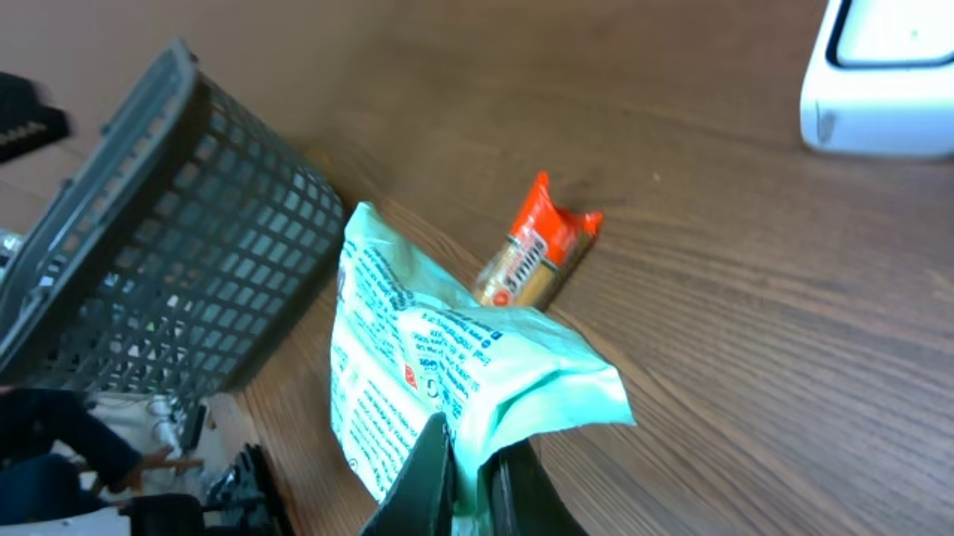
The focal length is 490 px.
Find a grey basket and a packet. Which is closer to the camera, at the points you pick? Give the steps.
Grey basket: pixel (173, 262), depth ≈ 53.8 cm
Packet: pixel (552, 237), depth ≈ 42.7 cm
Depths: 42.7 < 53.8
Closer to the camera: packet
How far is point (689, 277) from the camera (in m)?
0.387
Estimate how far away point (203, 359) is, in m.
0.627
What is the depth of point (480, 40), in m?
0.714
